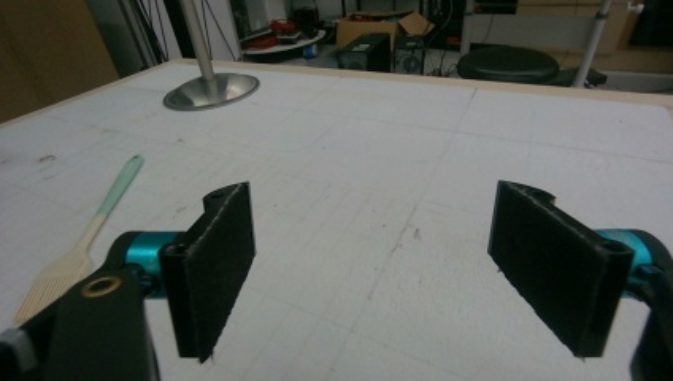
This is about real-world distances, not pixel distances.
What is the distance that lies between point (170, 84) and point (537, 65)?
1062mm

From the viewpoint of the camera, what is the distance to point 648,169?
0.285 metres

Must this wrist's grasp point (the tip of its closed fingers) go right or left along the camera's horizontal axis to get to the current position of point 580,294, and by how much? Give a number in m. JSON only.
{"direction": "right", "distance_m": 0.039}

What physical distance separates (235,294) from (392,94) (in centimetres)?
42.1

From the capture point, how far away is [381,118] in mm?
408

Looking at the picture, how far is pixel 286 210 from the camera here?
0.284 m

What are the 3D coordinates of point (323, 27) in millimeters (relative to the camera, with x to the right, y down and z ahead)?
(-126, -1565, 3318)

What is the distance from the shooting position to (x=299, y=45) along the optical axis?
2995 mm

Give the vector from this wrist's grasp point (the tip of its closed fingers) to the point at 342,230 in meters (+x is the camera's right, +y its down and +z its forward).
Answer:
(-0.004, 0.024, 0.146)

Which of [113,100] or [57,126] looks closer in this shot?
[57,126]

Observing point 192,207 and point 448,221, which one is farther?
point 192,207

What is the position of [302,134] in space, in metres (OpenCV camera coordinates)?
(-0.038, -0.063, 0.393)

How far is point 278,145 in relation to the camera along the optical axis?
37.5cm

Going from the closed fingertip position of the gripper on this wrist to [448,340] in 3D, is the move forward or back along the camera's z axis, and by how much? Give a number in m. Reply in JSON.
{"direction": "forward", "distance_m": 0.070}

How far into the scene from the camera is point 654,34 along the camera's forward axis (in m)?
1.884

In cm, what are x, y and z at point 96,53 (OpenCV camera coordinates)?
(-122.7, -70.0, 175.0)

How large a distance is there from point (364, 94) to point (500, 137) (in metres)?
0.196

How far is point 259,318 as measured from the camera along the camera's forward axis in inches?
8.02

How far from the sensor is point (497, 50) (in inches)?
48.96

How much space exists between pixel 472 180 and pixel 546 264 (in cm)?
23.0

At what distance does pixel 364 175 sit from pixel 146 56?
227.7cm

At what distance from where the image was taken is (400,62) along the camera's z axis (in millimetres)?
1838

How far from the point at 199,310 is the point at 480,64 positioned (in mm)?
1261

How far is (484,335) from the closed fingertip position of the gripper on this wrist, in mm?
122

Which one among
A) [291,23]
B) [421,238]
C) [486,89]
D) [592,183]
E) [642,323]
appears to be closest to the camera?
[642,323]

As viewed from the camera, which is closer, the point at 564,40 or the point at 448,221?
the point at 448,221

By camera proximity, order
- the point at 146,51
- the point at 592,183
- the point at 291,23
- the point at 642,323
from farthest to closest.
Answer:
1. the point at 291,23
2. the point at 146,51
3. the point at 592,183
4. the point at 642,323
